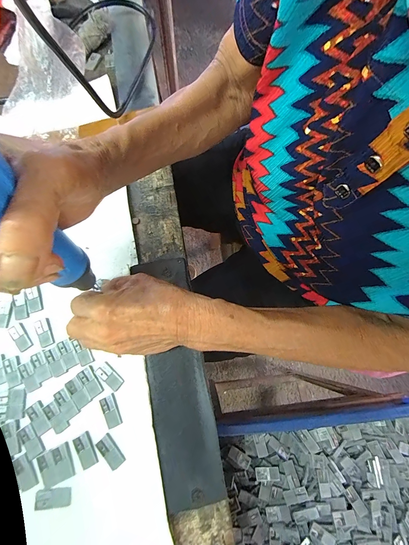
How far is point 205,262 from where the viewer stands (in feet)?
3.160

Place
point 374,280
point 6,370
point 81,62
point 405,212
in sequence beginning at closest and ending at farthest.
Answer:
point 405,212, point 374,280, point 6,370, point 81,62

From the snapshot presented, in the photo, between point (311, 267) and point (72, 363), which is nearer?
point (72, 363)

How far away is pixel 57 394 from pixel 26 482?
0.071 meters

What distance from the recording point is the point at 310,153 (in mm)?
209

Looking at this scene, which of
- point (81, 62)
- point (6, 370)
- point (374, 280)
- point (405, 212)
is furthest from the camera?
point (81, 62)

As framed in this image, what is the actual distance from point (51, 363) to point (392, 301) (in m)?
0.302

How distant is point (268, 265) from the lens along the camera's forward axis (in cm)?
32.5

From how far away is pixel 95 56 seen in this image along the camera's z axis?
356 mm

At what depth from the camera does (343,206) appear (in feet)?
0.685

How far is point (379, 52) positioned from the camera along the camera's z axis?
13.0 centimetres

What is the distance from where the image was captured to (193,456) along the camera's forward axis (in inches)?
8.08

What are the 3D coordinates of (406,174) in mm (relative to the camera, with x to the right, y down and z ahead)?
(126, -61, 156)

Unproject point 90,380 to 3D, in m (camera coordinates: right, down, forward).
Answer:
(-0.107, 0.101, 0.235)

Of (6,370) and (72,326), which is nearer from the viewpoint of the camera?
(72,326)

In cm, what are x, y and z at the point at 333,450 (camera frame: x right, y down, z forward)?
(16.4, 22.7, 31.7)

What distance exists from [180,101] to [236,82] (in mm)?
66

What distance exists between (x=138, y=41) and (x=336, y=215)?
38.9 cm

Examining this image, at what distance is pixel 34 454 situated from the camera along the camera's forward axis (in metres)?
0.220

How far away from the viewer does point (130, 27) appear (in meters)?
0.375

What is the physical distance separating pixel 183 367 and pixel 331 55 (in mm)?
262

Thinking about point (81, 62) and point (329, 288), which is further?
point (81, 62)

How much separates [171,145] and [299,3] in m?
0.123
